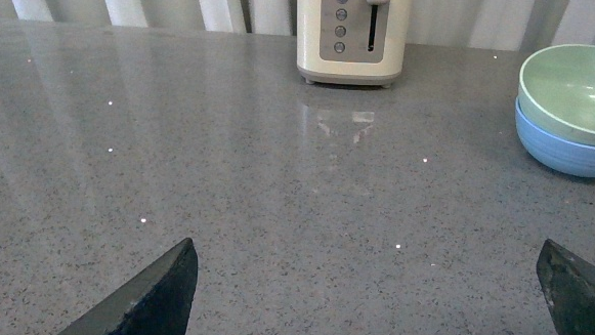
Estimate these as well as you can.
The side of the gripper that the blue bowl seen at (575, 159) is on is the right.
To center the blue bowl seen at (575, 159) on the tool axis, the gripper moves 8.8 in right and 4.4 in down.
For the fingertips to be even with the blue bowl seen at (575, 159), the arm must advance 9.9 in.
